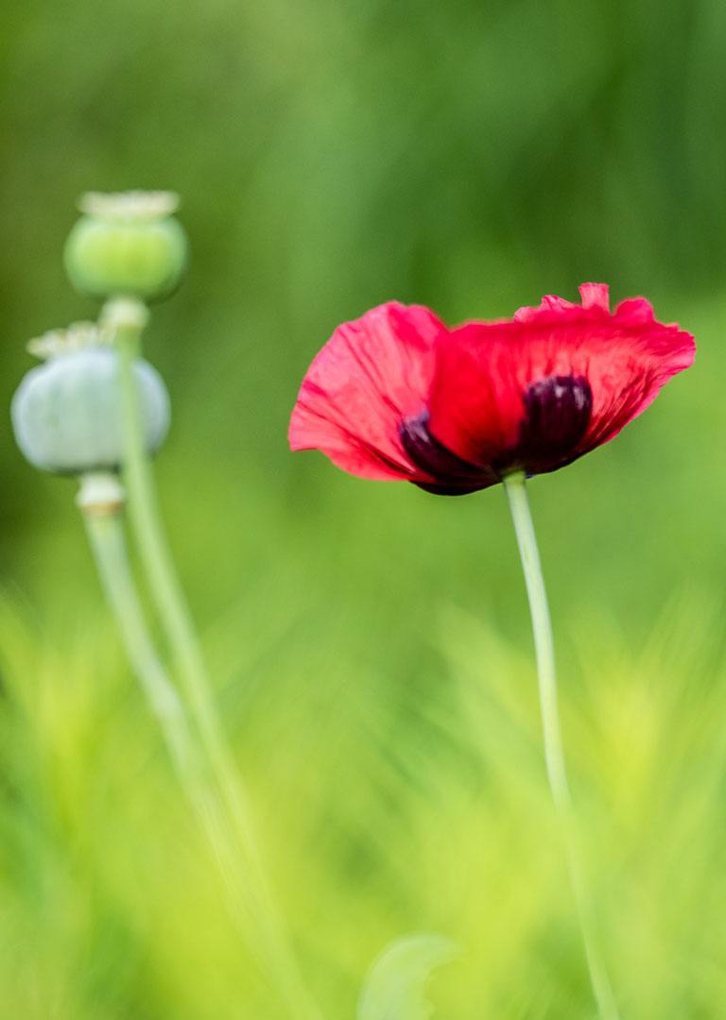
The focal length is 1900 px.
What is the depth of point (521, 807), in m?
0.60
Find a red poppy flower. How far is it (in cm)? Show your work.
Location: (482, 387)
Endpoints: (292, 421), (693, 354)
Size in pixels = sqrt((693 - 292)^2 + (421 - 354)^2) = 407 px
True size ≈ 8.8 cm
Depth = focal length * true size / size in pixels = 1900 * 8.8 / 407 = 41.1 cm
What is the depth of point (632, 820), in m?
0.58
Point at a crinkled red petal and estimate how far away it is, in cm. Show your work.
Location: (545, 354)
Endpoints: (429, 407), (688, 333)
Size in pixels = sqrt((688 - 429)^2 + (407 - 333)^2) = 269 px
True size ≈ 5.8 cm
Depth = focal length * true size / size in pixels = 1900 * 5.8 / 269 = 41.0 cm
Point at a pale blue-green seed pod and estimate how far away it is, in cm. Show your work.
Location: (84, 412)
Endpoints: (12, 426), (167, 394)
Size in pixels = sqrt((167 - 12)^2 + (426 - 394)^2) = 158 px
True size ≈ 4.0 cm
Depth = focal length * true size / size in pixels = 1900 * 4.0 / 158 = 48.1 cm
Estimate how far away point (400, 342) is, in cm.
41.2
